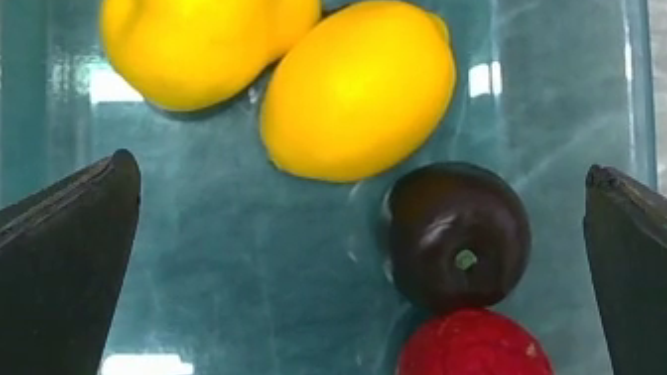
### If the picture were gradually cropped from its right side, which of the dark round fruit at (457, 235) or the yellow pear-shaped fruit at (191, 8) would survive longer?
the yellow pear-shaped fruit

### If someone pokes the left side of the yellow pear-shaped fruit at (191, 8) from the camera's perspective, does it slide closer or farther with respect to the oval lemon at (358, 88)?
closer

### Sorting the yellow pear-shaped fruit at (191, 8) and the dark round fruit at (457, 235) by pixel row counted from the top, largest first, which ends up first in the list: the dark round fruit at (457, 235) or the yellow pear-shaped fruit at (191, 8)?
the dark round fruit

